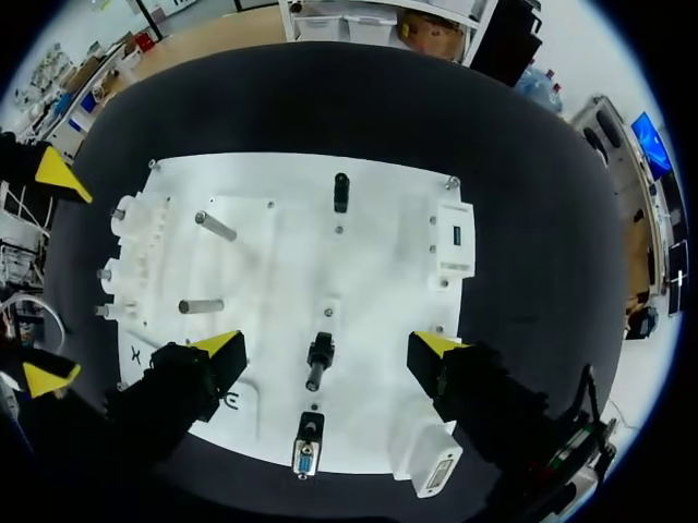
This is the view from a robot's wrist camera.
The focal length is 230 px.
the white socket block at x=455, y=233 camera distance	13.1 centimetres
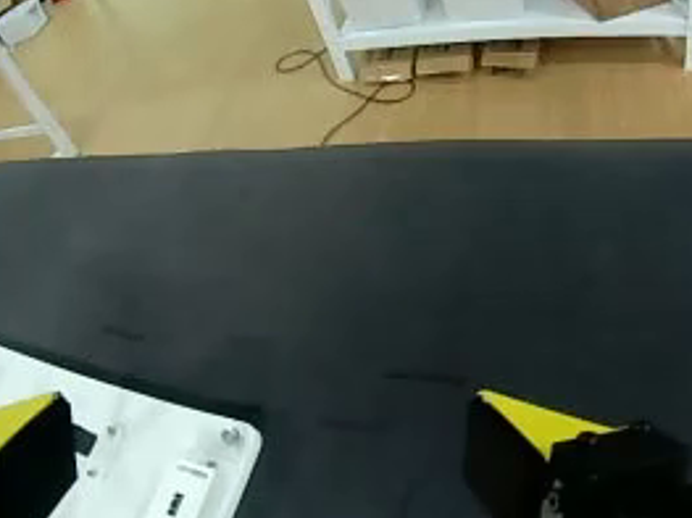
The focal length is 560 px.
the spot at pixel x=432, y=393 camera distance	28.4 centimetres
